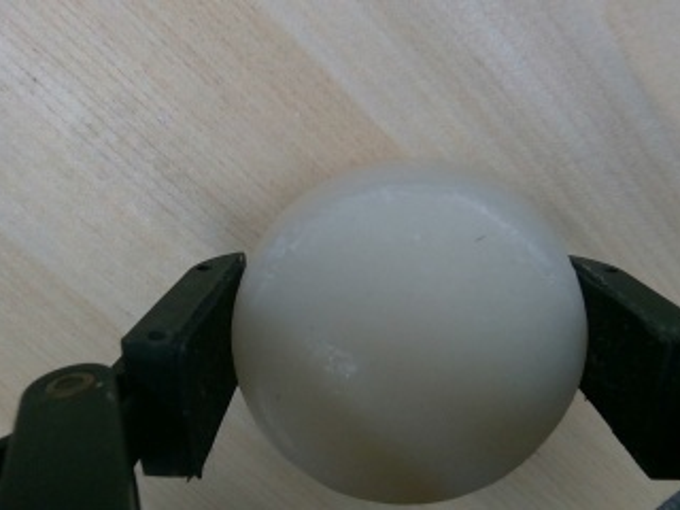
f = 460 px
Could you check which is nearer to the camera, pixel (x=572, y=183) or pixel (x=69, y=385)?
pixel (x=69, y=385)
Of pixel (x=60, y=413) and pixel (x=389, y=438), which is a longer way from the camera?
pixel (x=389, y=438)
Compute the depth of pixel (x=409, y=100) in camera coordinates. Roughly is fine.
0.11 m
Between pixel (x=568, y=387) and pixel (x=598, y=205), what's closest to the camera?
pixel (x=568, y=387)
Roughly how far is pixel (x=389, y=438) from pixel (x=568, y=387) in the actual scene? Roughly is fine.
0.03 m
